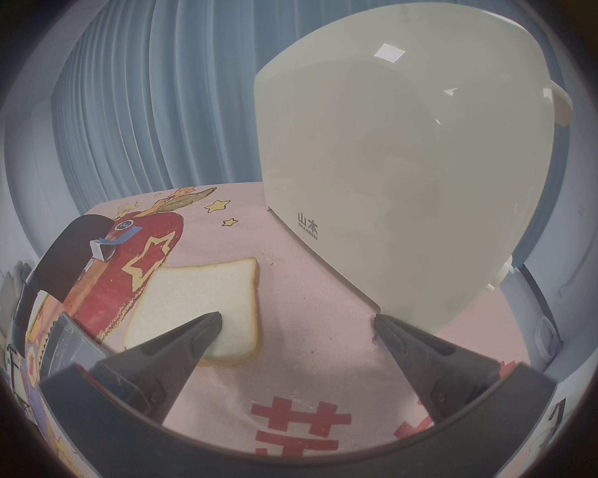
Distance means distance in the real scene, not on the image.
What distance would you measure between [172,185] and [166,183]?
82 mm

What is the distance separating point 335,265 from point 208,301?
9.3 cm

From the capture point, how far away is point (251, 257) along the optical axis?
0.451ft

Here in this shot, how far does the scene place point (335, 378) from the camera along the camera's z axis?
6.8 cm

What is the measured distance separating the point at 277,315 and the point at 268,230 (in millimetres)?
98

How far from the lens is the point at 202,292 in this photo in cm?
10.7

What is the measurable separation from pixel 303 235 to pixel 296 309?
0.195 ft

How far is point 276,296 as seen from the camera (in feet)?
0.36

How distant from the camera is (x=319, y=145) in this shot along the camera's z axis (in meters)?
0.08

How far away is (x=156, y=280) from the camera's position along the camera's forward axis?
11.5 centimetres

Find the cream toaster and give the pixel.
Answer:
(404,161)

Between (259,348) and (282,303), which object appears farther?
(282,303)

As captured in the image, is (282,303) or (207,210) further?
(207,210)

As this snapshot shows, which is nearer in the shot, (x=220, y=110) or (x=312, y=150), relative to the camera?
(x=312, y=150)

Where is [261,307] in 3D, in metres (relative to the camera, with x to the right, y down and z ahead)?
(-0.025, 0.047, 0.104)

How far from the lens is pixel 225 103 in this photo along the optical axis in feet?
1.87

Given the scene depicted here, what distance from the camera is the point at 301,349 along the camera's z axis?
0.08 metres

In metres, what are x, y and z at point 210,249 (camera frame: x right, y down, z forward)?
(-0.091, 0.010, 0.154)
